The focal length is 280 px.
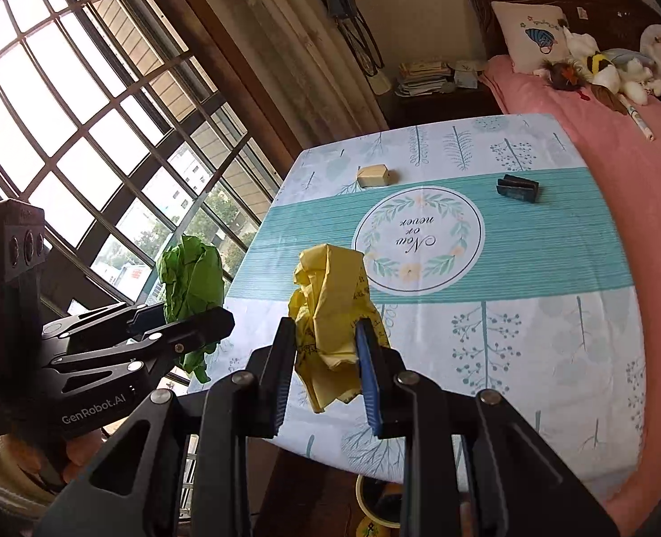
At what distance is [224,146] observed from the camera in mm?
885

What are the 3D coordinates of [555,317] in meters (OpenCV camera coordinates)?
(0.274, 0.066, 0.248)

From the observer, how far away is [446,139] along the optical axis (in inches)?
20.53

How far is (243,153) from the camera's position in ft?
3.133

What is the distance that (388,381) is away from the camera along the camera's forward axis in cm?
7.8

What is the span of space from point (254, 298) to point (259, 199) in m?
0.658

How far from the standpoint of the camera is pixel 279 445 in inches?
12.42

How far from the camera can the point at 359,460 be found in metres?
0.266

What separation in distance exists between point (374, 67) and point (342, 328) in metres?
1.384

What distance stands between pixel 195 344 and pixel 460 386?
0.275 meters

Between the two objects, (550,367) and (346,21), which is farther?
(346,21)

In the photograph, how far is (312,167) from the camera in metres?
0.681

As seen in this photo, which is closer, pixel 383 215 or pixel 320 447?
pixel 320 447

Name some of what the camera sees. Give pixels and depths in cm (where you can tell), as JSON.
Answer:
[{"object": "bin", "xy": [379, 502]}, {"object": "barred window", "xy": [87, 126]}, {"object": "table", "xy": [535, 328], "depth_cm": 25.7}, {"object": "yellow crumpled paper", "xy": [329, 309], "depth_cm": 11.7}]

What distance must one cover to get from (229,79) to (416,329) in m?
1.029

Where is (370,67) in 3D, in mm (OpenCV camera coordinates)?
(203, -989, 1082)

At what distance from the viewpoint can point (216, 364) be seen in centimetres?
43.9

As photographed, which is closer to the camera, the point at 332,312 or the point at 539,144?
the point at 332,312
